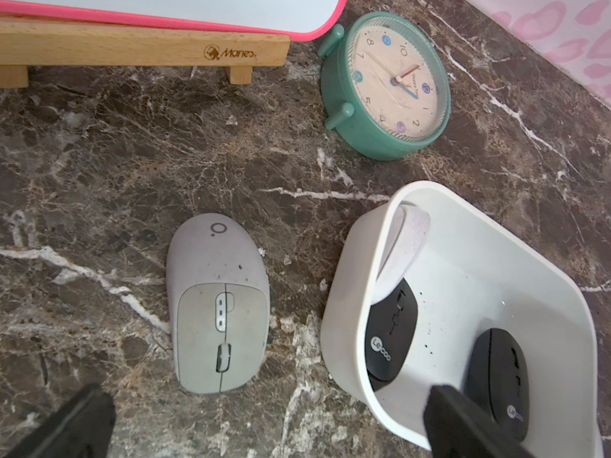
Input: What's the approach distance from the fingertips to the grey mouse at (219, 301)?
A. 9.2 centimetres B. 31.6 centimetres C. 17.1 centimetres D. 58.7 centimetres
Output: A.
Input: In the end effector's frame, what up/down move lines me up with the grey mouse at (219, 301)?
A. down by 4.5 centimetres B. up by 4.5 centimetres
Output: A.
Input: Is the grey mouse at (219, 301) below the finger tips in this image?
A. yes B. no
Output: B.
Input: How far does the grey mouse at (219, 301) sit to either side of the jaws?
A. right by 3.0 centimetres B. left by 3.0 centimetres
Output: B.
